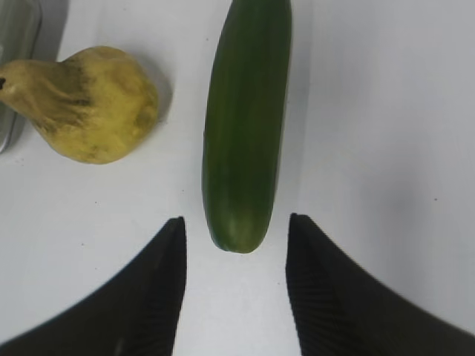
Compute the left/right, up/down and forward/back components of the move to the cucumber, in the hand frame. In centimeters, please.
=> right 0.7, then up 0.9, then forward 9.8
